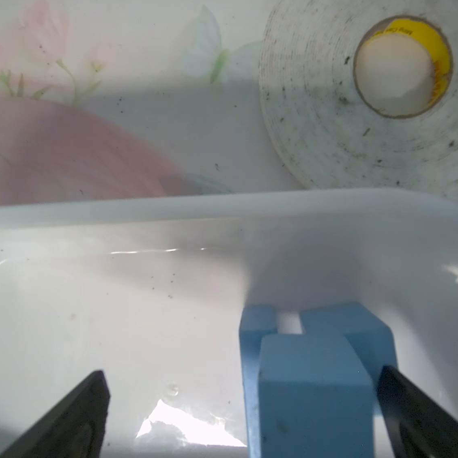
Query: Is the tape roll @ column 399, row 97 to your left, gripper-wise?
Result: no
Query: Would the tape roll @ column 399, row 97 remain out ahead of the end effector after it moves 3.4 cm forward?
Result: yes
